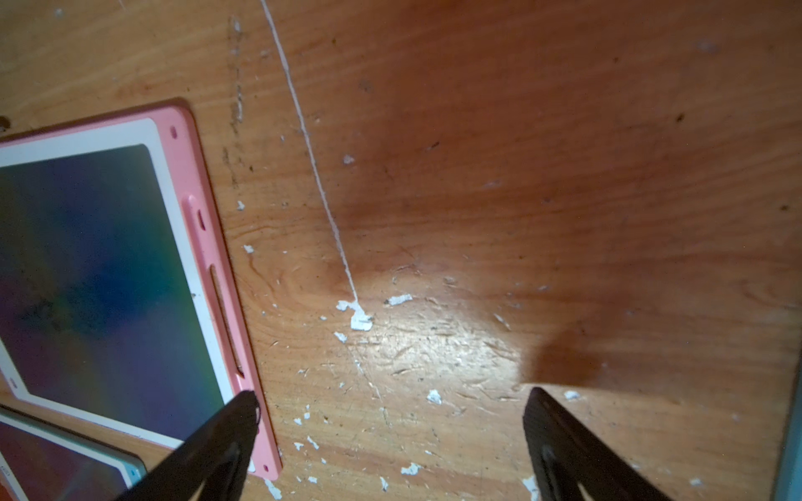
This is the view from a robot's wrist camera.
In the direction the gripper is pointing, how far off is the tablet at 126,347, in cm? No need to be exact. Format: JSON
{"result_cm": 7}
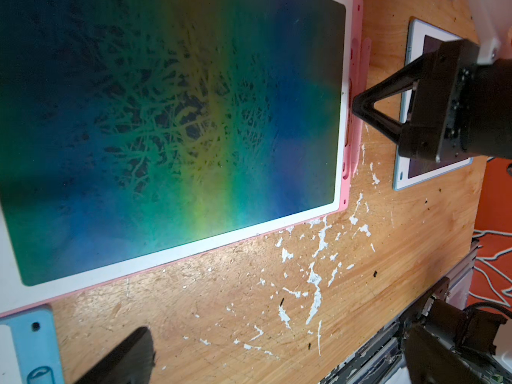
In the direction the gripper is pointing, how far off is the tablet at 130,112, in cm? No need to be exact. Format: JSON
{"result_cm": 8}
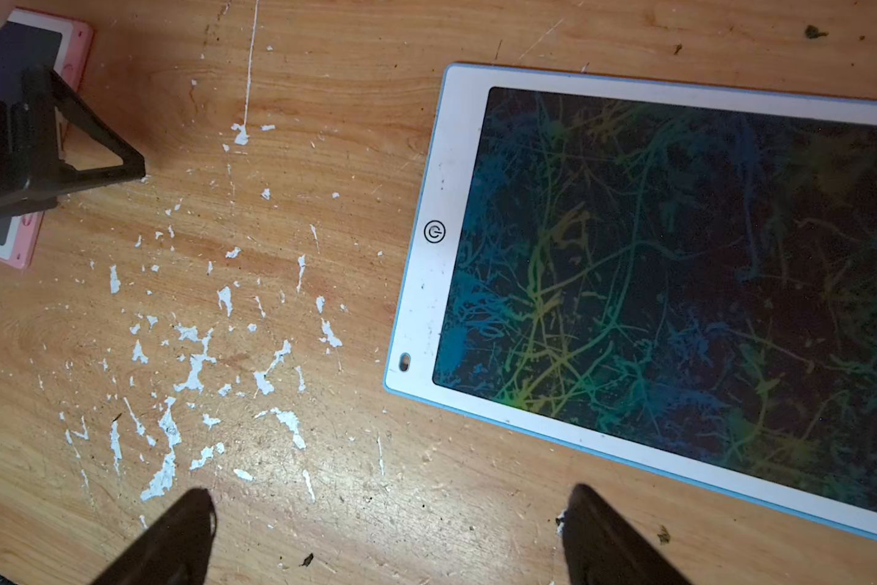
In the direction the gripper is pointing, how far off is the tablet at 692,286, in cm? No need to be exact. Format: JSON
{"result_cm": 13}
